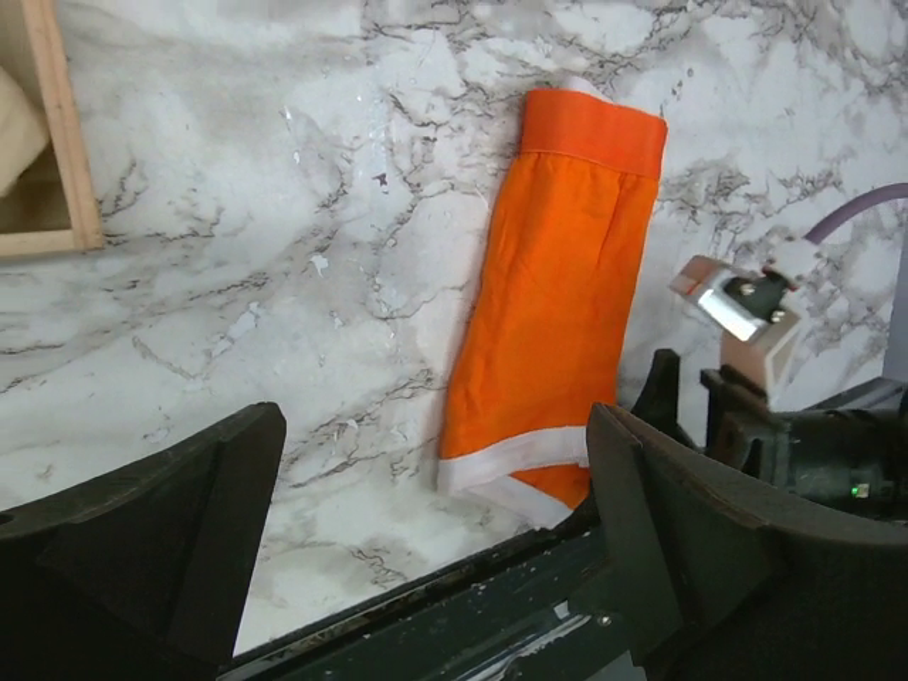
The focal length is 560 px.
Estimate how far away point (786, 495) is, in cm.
8.5
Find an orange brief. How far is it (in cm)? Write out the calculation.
Position in the image: (541, 353)
Endpoints: (503, 505), (607, 102)
Size in pixels = √((607 − 503)² + (505 − 102)²) = 416 px
Actual size ≈ 21.7 cm
Distance = focal length × actual size / size in pixels = 560 × 21.7 / 416 = 29.2 cm
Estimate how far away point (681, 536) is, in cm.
8.8
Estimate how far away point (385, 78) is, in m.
0.240
